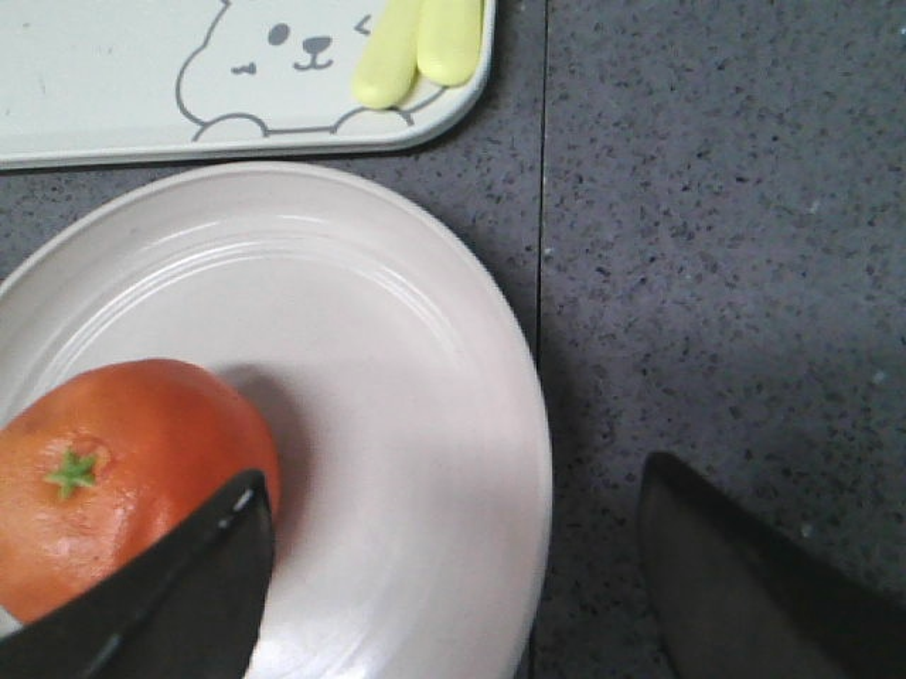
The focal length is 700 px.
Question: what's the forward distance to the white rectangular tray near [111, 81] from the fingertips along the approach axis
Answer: 0.202m

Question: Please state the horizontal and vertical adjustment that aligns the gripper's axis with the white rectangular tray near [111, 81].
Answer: 0.141m to the left; 0.063m up

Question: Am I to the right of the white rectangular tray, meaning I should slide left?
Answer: yes

